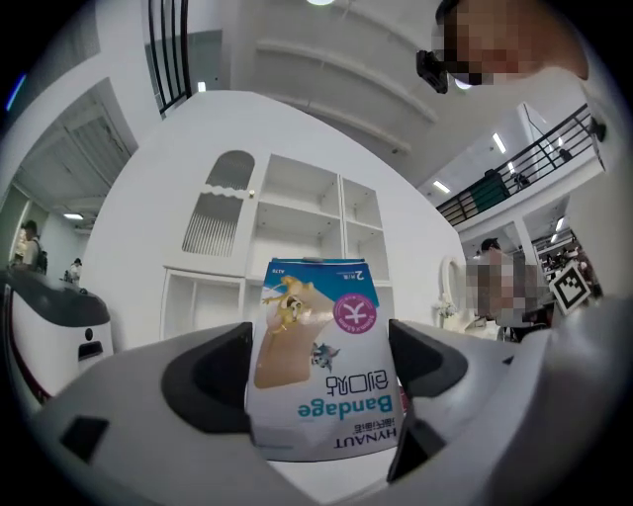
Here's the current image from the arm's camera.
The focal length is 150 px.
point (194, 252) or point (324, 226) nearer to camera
point (194, 252)
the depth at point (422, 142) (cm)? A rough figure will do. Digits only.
364
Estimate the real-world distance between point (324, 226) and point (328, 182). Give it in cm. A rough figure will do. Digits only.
31
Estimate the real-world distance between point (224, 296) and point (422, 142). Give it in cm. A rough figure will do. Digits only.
615
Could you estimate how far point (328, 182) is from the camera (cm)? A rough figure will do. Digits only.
87
